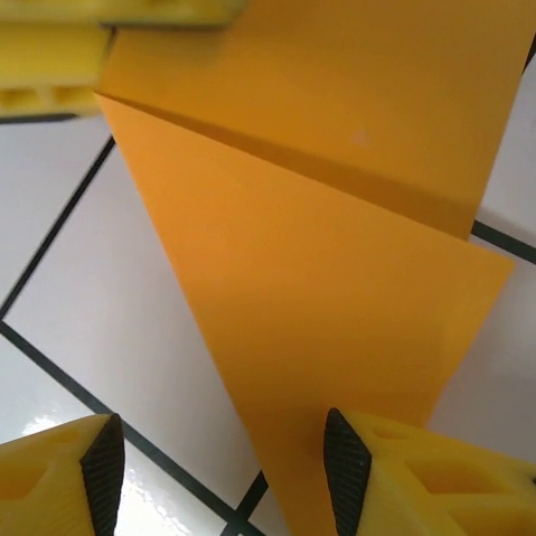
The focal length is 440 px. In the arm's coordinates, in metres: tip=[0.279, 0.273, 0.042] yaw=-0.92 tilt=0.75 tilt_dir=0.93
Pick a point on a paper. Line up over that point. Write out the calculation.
Paper: pixel (327, 257)
Spot straight below the gripper: (247, 426)
Gap right in the picture ≈ 0.024 m
Gap up in the picture ≈ 0.042 m
Picture right, in the arm's axes = (cos(yaw), sin(yaw)) = (cos(-0.92), sin(-0.92)) = (0.606, -0.796)
Picture up, in the arm's axes = (-sin(yaw), cos(yaw)) = (0.796, 0.606)
Move = gap right × picture right + gap up × picture up = 0.024 × (0.606, -0.796) + 0.042 × (0.796, 0.606) = (0.048, 0.006) m
Goal = tip + move = (0.279, 0.273) + (0.048, 0.006) = (0.327, 0.279) m
Distance to move = √(0.048² + 0.006²) = 0.048 m
Lined up before the move (within 0.02 m)? 0.048 ≥ 0.02, so no
